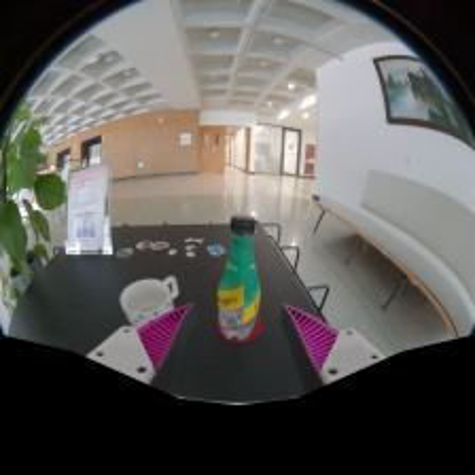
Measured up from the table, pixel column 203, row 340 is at 0.0cm.
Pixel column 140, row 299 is 5.1cm above the table.
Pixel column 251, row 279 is 14.0cm above the table.
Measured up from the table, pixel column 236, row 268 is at 15.6cm.
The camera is 28.6cm above the table.
